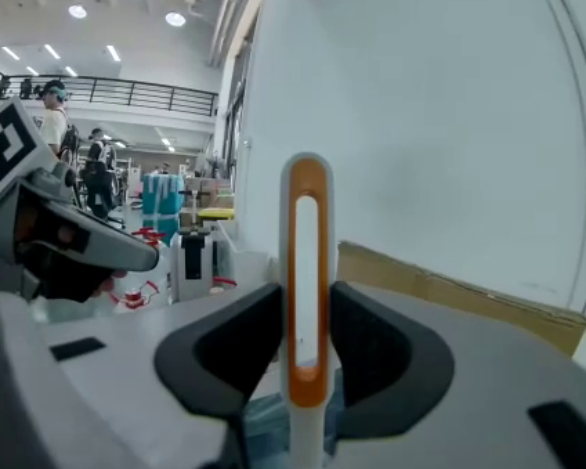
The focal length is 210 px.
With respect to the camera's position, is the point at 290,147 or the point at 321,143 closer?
the point at 321,143

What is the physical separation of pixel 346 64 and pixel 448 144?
0.501 meters

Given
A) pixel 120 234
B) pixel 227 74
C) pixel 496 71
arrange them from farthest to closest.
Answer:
pixel 227 74 → pixel 496 71 → pixel 120 234

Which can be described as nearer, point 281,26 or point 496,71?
point 496,71

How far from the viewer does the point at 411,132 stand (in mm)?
406

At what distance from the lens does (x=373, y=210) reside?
54.0 centimetres

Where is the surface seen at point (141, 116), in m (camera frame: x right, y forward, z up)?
(-4.042, 4.277, 2.797)

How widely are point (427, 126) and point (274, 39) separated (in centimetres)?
162.9

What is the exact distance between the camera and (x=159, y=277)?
1089 mm

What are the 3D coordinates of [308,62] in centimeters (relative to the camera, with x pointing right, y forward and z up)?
(6.1, 78.2, 81.1)

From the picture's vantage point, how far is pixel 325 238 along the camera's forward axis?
10.6 cm

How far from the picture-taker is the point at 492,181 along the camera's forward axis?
27.2 centimetres

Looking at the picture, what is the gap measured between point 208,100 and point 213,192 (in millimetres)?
4168

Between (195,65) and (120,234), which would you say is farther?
(195,65)

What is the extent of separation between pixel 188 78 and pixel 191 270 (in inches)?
230.48

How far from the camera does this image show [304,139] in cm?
84.6

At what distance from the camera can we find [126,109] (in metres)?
4.021

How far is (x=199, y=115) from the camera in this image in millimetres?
4901

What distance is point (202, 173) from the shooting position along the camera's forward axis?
4072 millimetres

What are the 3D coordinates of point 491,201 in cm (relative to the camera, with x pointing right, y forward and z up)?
(35.4, 28.0, 4.1)

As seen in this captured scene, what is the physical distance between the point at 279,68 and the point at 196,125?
4963 millimetres

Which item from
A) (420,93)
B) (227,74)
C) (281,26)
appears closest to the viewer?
(420,93)

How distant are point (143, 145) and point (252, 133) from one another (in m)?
5.452
